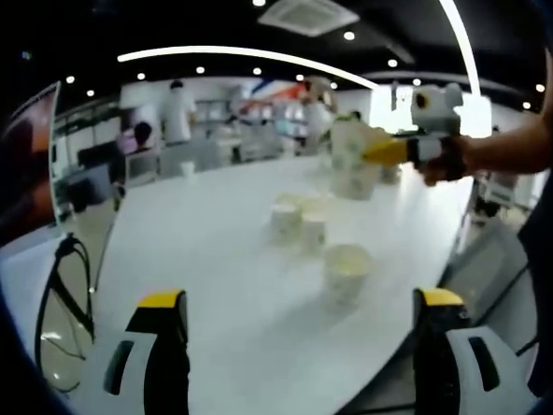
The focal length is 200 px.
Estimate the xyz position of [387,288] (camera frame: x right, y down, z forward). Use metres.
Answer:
(0.192, 0.144, 0.291)

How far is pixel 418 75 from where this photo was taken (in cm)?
301.1

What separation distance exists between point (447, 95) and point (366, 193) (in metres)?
0.193

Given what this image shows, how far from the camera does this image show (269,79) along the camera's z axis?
16.536 feet

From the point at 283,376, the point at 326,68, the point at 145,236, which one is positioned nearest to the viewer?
the point at 283,376

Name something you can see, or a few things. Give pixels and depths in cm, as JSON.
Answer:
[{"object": "held cup", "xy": [352, 161], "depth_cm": 19.6}]

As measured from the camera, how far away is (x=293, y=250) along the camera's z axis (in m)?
0.418

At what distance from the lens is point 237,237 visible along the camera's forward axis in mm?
469

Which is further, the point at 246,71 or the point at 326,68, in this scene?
the point at 246,71

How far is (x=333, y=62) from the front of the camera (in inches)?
158.78

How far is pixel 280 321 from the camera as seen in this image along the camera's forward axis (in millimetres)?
255

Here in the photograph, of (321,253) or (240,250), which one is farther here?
(240,250)

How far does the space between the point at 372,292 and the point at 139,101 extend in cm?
549.7

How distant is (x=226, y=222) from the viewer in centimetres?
54.3

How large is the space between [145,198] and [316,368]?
899 millimetres

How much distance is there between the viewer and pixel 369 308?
0.257m

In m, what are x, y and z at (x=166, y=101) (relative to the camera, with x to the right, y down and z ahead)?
(-1.382, -1.285, 1.926)

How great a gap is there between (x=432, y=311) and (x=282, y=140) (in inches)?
131.05
